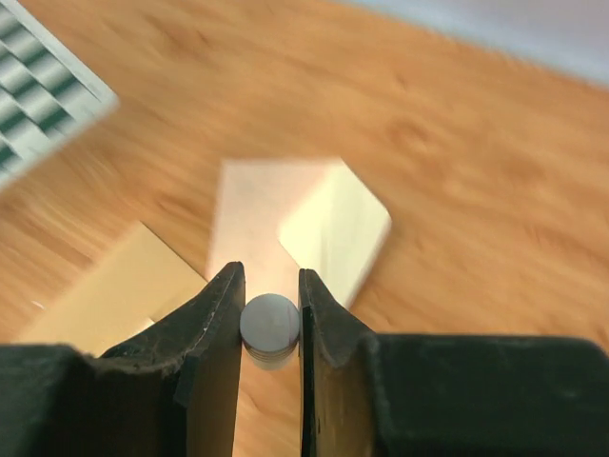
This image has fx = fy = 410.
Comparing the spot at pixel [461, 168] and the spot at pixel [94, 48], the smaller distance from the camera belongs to the spot at pixel [461, 168].
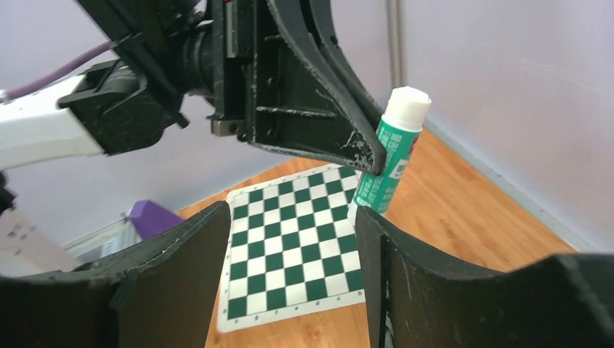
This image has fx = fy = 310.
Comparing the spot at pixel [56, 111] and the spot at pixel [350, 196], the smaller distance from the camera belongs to the spot at pixel [56, 111].
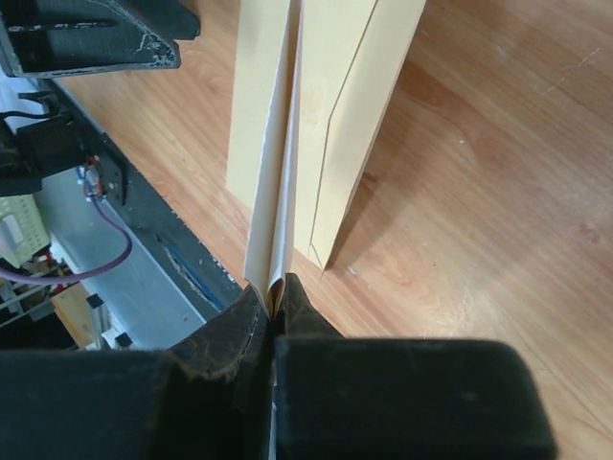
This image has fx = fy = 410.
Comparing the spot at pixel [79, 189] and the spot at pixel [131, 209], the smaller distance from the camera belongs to the spot at pixel [131, 209].
